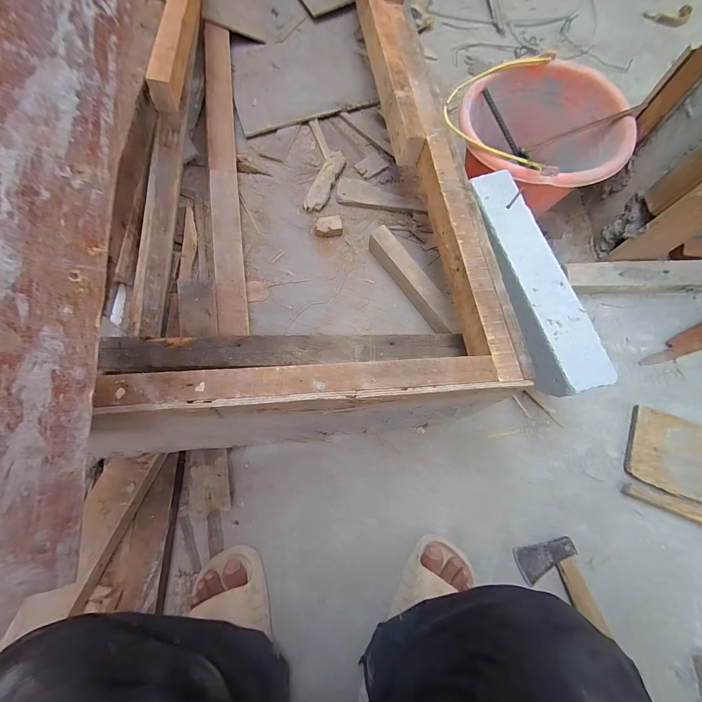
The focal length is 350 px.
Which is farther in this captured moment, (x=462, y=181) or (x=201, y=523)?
(x=201, y=523)

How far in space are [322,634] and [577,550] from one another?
1.511ft

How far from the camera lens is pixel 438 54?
2.943 ft

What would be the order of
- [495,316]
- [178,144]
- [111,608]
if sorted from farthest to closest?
[178,144], [111,608], [495,316]

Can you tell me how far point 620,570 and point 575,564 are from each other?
0.093 meters

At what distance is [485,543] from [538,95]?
0.843m

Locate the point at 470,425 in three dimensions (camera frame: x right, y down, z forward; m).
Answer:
(0.227, 0.140, 0.657)

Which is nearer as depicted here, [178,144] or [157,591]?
[157,591]

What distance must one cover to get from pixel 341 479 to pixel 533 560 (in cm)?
35.2

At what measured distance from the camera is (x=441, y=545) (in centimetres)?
58.9

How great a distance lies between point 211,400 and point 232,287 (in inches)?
14.99

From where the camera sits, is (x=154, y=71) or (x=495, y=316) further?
(x=154, y=71)

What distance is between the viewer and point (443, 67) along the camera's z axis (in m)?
0.888

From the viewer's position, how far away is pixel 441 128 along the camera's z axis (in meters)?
0.579

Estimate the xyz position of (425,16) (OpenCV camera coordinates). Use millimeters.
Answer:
(198, -886, 920)

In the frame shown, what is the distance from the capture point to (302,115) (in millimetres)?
853

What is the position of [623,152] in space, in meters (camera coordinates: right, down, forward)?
(0.464, -0.339, 0.590)

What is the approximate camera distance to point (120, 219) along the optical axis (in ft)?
1.639

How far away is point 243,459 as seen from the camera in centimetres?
65.3

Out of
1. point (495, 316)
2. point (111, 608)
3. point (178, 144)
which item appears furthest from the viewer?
point (178, 144)

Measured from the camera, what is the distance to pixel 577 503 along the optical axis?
2.039 ft

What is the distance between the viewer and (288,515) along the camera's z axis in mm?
635

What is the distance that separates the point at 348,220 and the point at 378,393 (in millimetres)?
523
